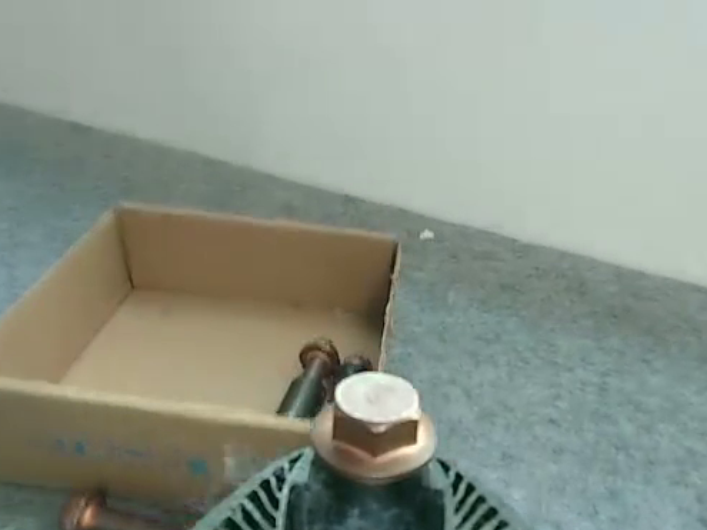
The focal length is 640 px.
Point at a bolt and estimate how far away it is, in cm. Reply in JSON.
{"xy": [86, 515], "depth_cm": 23.7}
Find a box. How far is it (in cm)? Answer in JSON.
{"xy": [134, 377], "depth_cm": 31.4}
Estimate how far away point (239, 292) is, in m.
0.370
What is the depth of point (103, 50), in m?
0.529
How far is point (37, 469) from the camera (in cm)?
25.1
